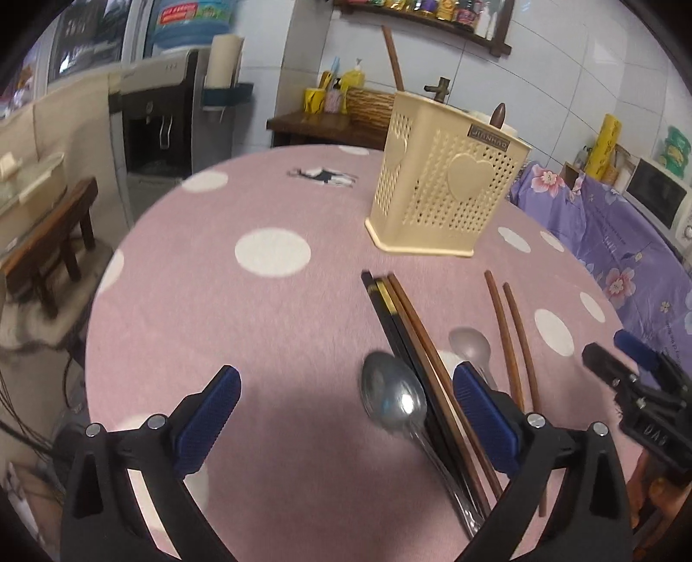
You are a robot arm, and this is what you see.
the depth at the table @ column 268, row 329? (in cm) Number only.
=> 17.6
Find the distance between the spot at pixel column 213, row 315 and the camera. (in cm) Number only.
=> 17.3
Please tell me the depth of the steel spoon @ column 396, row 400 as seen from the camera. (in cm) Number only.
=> 13.9
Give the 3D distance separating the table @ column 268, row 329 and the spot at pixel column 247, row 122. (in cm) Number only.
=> 90.0
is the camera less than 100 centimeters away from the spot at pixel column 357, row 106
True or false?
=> True.
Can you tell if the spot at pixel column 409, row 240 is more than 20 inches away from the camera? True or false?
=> False.
